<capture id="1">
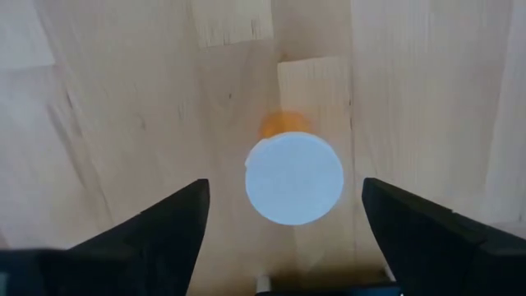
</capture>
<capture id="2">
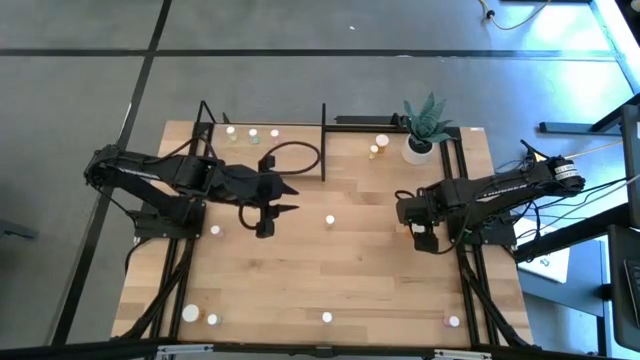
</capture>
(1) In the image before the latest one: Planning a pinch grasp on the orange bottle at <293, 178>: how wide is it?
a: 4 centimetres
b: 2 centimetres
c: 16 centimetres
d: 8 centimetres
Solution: a
